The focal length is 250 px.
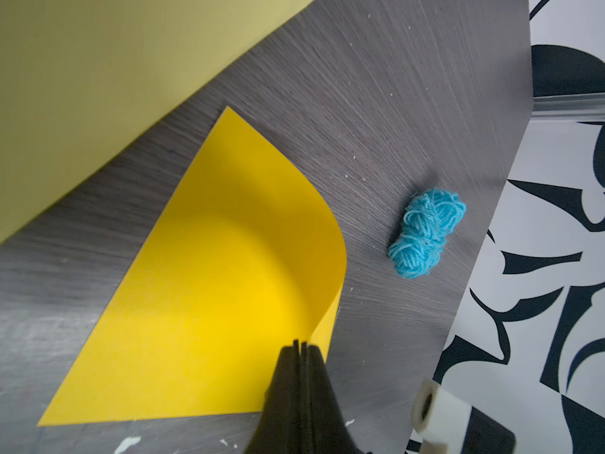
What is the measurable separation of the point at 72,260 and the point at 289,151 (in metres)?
0.110

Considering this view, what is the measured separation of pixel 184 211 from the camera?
0.377 ft

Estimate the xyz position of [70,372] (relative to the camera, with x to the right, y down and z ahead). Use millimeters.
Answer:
(-95, 55, 102)

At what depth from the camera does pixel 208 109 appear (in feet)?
0.365

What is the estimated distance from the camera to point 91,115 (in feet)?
0.281

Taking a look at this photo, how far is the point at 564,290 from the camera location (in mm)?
472

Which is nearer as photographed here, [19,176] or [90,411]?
[19,176]

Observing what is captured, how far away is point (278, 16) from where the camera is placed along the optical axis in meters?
0.120

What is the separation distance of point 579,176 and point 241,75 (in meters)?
0.672

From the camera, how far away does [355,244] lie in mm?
216

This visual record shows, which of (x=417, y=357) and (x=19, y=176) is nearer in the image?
(x=19, y=176)

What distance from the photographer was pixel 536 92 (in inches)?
20.58

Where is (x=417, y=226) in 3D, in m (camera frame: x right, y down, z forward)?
(0.105, -0.001, 0.237)

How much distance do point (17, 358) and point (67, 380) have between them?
20 mm

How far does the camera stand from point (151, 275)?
11.3 cm

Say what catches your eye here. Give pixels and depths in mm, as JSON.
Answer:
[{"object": "blue yarn ball", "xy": [428, 236], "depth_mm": 234}, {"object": "paper", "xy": [219, 295], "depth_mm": 137}]

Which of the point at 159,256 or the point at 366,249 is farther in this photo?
the point at 366,249

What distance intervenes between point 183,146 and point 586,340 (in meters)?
0.651
